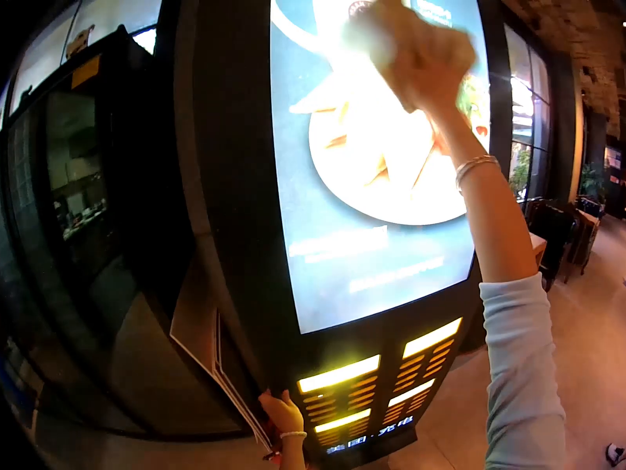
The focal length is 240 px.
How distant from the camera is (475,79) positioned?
11.02 inches

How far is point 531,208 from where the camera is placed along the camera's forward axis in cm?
203.8

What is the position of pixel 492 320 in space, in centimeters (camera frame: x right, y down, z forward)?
(15.8, 7.6, 15.9)

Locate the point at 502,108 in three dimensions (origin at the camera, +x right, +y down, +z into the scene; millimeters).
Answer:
(361, -257, 311)

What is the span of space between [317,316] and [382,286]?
12.1 centimetres

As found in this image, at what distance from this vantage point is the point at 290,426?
1.231 ft

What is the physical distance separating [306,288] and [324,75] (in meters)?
0.29

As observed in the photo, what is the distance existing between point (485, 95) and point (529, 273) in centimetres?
34.1

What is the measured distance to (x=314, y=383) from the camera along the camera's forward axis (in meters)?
0.43

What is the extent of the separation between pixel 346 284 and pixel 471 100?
0.38m

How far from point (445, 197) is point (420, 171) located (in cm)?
7.1

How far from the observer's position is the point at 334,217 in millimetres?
320

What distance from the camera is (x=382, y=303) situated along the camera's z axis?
1.322 feet

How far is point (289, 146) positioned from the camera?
261 mm

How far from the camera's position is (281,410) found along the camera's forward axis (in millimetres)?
383

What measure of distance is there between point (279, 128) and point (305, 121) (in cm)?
3.2

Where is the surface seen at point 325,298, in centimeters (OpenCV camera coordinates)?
(1.9, 9.7, 36.1)

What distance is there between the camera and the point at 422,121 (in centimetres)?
28.1
